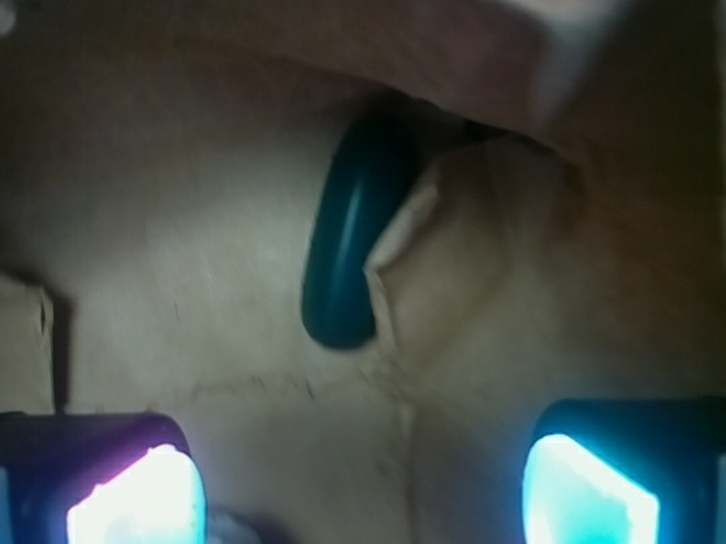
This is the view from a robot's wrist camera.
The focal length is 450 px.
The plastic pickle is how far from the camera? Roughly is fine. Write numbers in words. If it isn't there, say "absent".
one hundred thirty millimetres
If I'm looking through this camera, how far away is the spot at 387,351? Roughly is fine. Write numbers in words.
one hundred forty-two millimetres
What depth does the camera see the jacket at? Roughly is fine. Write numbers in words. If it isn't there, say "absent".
absent
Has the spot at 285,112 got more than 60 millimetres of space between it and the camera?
yes
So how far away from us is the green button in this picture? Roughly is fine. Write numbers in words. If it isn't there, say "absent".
absent
